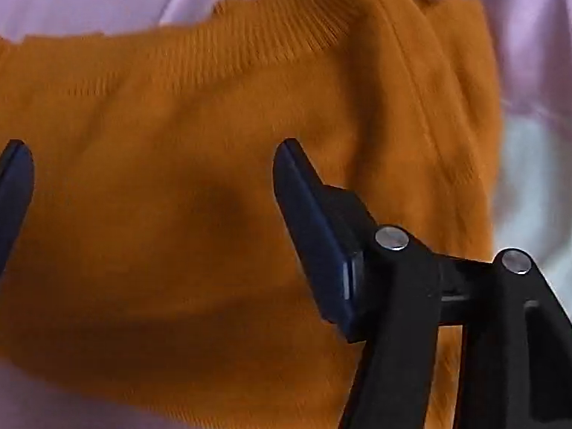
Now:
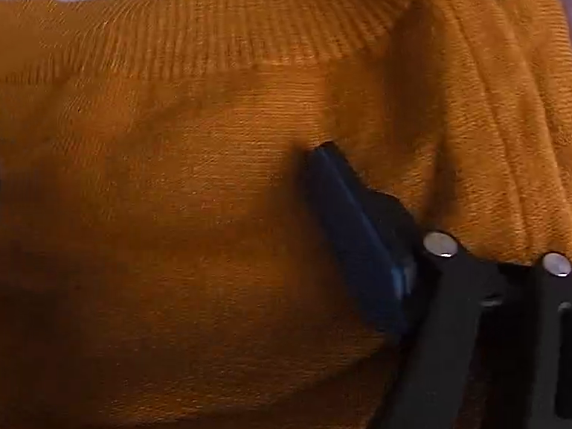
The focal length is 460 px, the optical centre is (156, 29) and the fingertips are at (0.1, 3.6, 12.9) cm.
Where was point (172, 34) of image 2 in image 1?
[198, 50]
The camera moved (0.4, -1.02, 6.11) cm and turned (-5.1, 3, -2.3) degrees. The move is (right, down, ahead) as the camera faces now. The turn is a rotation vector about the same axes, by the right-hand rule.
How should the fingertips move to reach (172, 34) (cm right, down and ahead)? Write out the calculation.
In image 1: (198, 50)
Lens distortion: small
With the camera's turn undone = (198, 50) rotated by (5.1, -3, 2.3) degrees = (174, 10)
Shift in y = 10 - 34 = -24 px
Pixels from centre = 10 - 29 = -19 px
Depth = (focal length · move down - pixels from centre · move ahead) / shift = (460 · (-1.02) - (-19) · 6.11) / (-24) = (-469.2 - (-116.09)) / (-24) = -353.11 / (-24) = 14.7 cm
Right of the camera = (x - centre x) · depth / focal length = (172 - 156) · 14.7 / 460 = 0.5 cm
Down from the camera = (y - centre y) · depth / focal length = (34 - 29) · 14.7 / 460 = 0.2 cm
Offset = (right, down, depth) - fingertips = (0.5, 0.2, 14.7) - (0.1, 3.6, 12.9) = (0.4, -3.4, 1.8) cm
Between the fingers? no
